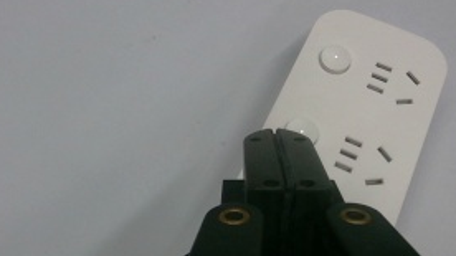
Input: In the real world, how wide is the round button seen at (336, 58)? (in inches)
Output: It's about 0.6 in across.
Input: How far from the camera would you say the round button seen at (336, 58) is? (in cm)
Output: Close to 17.1 cm.
